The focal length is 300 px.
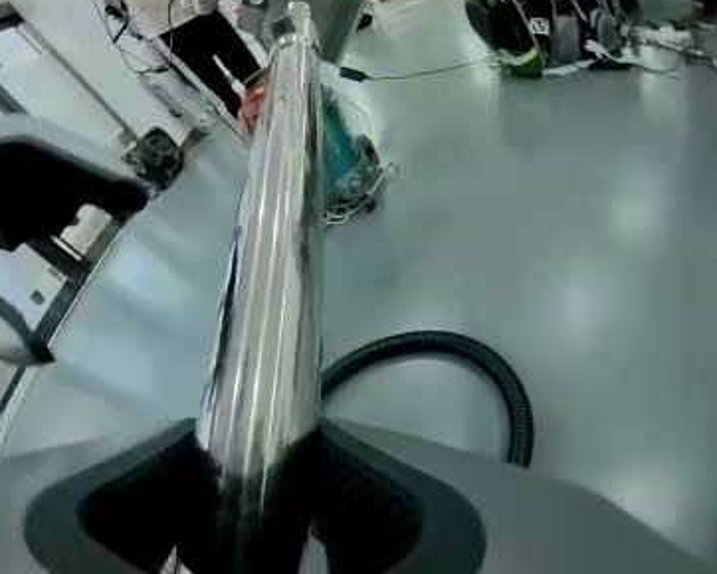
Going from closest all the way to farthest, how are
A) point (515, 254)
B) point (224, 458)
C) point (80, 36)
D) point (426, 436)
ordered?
point (224, 458) < point (426, 436) < point (515, 254) < point (80, 36)

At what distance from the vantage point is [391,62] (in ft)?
5.88

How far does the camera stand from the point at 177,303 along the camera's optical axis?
42.08 inches

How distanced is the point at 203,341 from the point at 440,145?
103.7 cm

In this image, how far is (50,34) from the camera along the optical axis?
1.42m

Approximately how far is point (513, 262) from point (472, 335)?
0.19 metres

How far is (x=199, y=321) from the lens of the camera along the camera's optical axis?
943 mm

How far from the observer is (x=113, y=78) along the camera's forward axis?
218.7cm

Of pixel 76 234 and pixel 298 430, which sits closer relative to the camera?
pixel 298 430

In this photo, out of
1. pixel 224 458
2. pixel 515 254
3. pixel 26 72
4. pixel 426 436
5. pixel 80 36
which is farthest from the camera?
pixel 80 36

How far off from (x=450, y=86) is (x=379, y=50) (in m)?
1.32

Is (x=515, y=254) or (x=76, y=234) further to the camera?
(x=76, y=234)

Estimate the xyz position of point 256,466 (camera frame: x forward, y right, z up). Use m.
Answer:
(0.082, -0.028, -0.057)

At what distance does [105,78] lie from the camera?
6.920 feet

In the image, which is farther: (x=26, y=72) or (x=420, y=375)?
(x=26, y=72)

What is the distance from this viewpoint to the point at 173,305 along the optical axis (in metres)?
1.07

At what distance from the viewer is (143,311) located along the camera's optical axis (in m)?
1.15

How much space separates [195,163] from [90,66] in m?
1.85

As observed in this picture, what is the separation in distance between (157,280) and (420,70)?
1832mm

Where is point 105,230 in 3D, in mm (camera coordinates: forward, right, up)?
(2116, -2328, 549)

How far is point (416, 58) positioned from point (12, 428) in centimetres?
358.7

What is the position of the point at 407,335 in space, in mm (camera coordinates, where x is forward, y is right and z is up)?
(643, 102, -100)

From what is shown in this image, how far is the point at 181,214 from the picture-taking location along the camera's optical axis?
5.675ft
